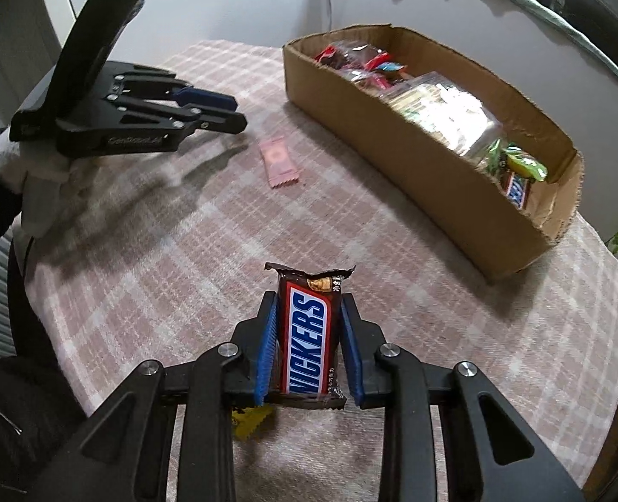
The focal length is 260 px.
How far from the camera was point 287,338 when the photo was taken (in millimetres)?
101

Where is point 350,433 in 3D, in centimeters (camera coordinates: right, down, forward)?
(2.2, 9.7, 11.4)

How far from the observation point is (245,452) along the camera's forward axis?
109 mm

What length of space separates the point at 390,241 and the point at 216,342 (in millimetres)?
123

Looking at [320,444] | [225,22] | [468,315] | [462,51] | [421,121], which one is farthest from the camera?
[462,51]

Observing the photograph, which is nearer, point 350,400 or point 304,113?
point 350,400

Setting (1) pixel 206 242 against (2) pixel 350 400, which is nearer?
(2) pixel 350 400

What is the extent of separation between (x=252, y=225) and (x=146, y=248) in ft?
0.263

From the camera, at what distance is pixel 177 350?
13.3cm

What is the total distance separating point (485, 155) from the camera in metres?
0.162

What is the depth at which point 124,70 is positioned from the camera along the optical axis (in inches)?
5.24

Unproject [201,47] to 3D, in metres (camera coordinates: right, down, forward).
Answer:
(-0.188, -0.352, 0.326)

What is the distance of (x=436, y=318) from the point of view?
14.2cm

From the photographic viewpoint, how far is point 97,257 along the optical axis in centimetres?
15.8

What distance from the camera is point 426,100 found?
174 mm

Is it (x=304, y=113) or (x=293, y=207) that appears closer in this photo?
(x=293, y=207)

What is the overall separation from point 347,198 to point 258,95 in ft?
0.531

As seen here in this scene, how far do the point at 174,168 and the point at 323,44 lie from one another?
186 millimetres

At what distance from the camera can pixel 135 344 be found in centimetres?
13.3

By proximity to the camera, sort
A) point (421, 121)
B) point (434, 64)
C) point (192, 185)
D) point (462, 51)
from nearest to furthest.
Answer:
point (421, 121) < point (192, 185) < point (434, 64) < point (462, 51)

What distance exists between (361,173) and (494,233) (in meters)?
0.106

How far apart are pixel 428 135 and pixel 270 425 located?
17.6cm

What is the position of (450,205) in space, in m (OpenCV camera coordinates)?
(0.087, -0.027, 0.142)
